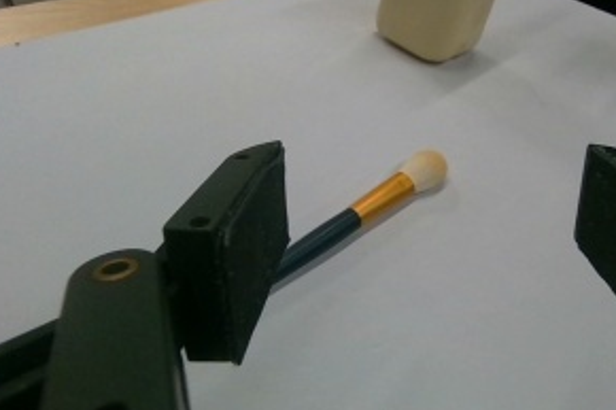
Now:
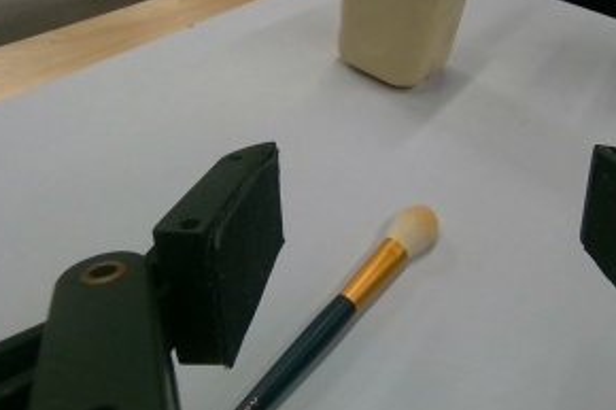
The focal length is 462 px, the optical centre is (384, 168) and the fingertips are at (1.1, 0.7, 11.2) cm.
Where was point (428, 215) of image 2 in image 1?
[438, 159]
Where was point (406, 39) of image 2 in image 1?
[439, 13]
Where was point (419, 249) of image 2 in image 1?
[426, 187]
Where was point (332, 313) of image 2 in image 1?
[339, 221]
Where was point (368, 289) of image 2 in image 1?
[375, 209]
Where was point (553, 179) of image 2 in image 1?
[564, 154]
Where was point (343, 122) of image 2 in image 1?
[372, 83]
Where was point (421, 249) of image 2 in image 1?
[429, 188]
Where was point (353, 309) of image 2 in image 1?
[359, 222]
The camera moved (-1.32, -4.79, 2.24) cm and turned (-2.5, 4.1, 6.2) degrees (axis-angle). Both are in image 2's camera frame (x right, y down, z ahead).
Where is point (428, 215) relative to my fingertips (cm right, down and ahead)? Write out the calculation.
In image 1: (438, 159)
Lens distortion: small
Without the rotation = (438, 159) rotated by (2.5, -4.1, -6.2) degrees = (402, 135)
Parallax in y = 135 - 215 = -80 px
Pixels from centre = 135 - 168 = -33 px
Depth = (focal length × move down - pixels from centre × move ahead) / parallax = (462 × (-4.79) - (-33) × 2.24) / (-80) = (-2212.98 - (-73.92)) / (-80) = -2139.06 / (-80) = 26.7 cm
Right of the camera = (x - centre x) × depth / focal length = (428 - 384) × 26.7 / 462 = 2.5 cm
Down from the camera = (y - centre y) × depth / focal length = (215 - 168) × 26.7 / 462 = 2.7 cm
From the fingertips = (right, down, depth) - fingertips = (2.5, 2.7, 26.7) - (1.1, 0.7, 11.2) = (1.4, 2.0, 15.5) cm
Is that point where the fingertips would close? no
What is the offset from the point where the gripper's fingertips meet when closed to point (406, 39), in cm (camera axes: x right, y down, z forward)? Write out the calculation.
In image 1: (439, 13)
Lens distortion: small
Without the rotation = (439, 13) rotated by (2.5, -4.1, -6.2) degrees = (388, -12)
Parallax in y = -12 - 39 = -51 px
Pixels from centre = -12 - 168 = -180 px
Depth = (focal length × move down - pixels from centre × move ahead) / parallax = (462 × (-4.79) - (-180) × 2.24) / (-51) = (-2212.98 - (-403.2)) / (-51) = -1809.78 / (-51) = 35.5 cm
Right of the camera = (x - centre x) × depth / focal length = (406 - 384) × 35.5 / 462 = 1.7 cm
Down from the camera = (y - centre y) × depth / focal length = (39 - 168) × 35.5 / 462 = -9.9 cm
From the fingertips = (right, down, depth) - fingertips = (1.7, -9.9, 35.5) - (1.1, 0.7, 11.2) = (0.6, -10.6, 24.3) cm
Is that point where the fingertips would close? no
